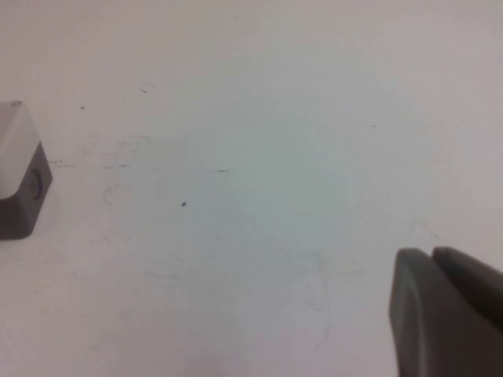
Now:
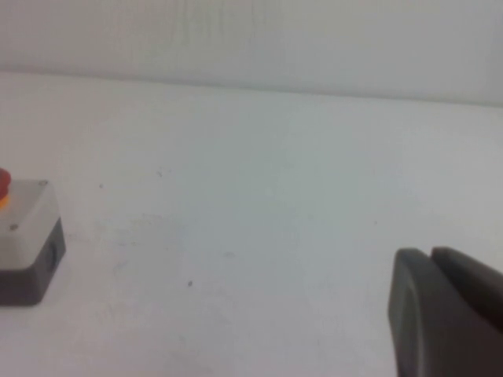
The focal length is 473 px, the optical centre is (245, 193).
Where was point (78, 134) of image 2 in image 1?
[52, 54]
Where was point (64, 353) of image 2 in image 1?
[62, 281]
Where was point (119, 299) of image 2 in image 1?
[114, 224]
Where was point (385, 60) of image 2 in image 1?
out of view
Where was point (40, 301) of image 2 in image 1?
[31, 233]
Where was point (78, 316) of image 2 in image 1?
[73, 244]
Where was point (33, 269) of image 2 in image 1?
[17, 199]
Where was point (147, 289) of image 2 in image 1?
[142, 211]
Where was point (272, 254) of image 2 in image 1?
[270, 167]
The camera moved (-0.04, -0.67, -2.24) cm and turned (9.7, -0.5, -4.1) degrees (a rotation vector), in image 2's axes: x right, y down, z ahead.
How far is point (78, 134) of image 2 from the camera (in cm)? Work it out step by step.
In image 1: (52, 54)
Lens distortion: small
Without the rotation = (52, 54) rotated by (-9.7, 0.5, 4.1) degrees = (71, 125)
Parallax in y = 125 - 134 = -9 px, too small to triangulate
Depth ≈ 58.6 cm
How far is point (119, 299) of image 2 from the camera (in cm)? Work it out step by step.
In image 1: (114, 224)
Lens distortion: small
Without the rotation = (114, 224) rotated by (-9.7, 0.5, 4.1) degrees = (110, 296)
Parallax in x = 110 - 119 = -9 px, too small to triangulate
Depth ≈ 33.9 cm
